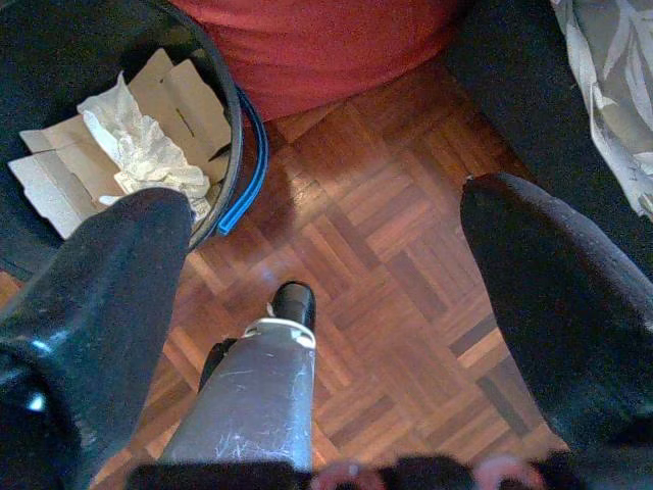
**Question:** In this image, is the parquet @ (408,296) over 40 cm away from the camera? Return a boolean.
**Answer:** true

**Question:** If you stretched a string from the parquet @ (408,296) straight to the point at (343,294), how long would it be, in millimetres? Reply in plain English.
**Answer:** The segment joining the parquet @ (408,296) and the point at (343,294) has a length of 102 mm.

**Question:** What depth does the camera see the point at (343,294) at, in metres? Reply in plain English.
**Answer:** The distance between the lens and the point at (343,294) is 0.650 m.

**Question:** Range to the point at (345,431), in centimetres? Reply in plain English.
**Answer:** Along the camera's viewing axis, the point at (345,431) is 65.4 cm out.

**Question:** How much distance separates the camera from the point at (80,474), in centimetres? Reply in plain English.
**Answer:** From the viewpoint of this photo, the point at (80,474) is 6.2 cm away.

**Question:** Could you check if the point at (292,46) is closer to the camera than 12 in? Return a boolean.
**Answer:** false

